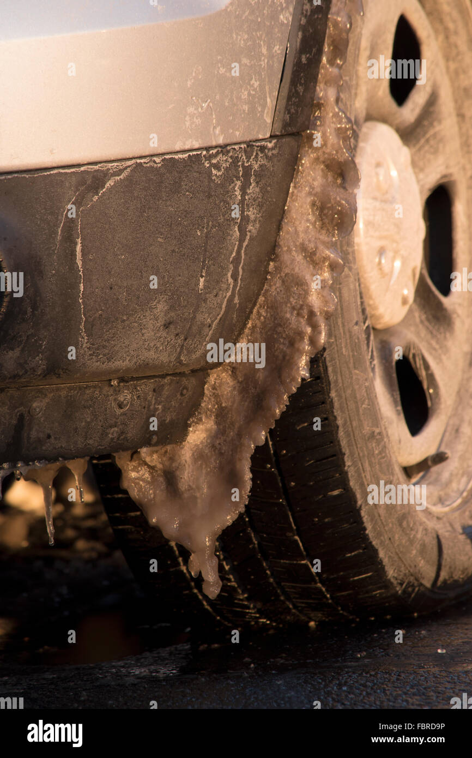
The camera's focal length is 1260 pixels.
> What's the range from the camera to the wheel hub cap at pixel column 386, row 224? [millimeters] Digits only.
1039
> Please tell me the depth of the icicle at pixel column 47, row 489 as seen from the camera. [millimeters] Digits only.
926
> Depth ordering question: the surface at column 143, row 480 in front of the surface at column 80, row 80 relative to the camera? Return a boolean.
False
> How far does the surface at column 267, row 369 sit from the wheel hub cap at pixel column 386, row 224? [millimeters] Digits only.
213
